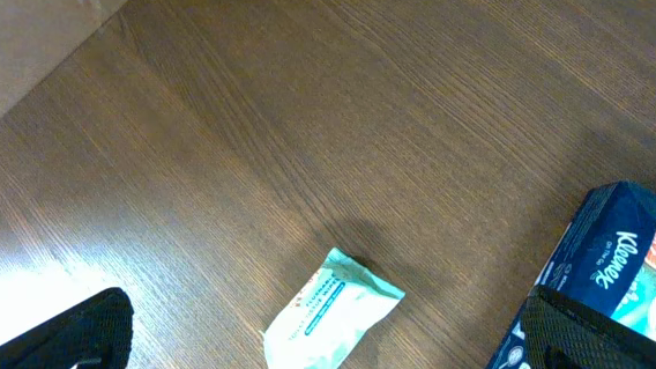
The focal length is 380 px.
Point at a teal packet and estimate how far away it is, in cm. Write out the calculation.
Position in the image: (344, 300)
Endpoints: (292, 298), (351, 347)
Span in the image = √((351 - 292)² + (347 - 298)²) = 77 px
True span ≈ 6.1 cm
Depth = focal length × true span / span in the image = 380 × 6.1 / 77 = 30.1 cm
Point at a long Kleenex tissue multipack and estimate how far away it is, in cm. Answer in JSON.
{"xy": [626, 265], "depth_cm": 25.8}
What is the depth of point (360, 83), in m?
0.373
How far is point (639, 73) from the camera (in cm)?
34.4
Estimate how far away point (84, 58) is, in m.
0.417
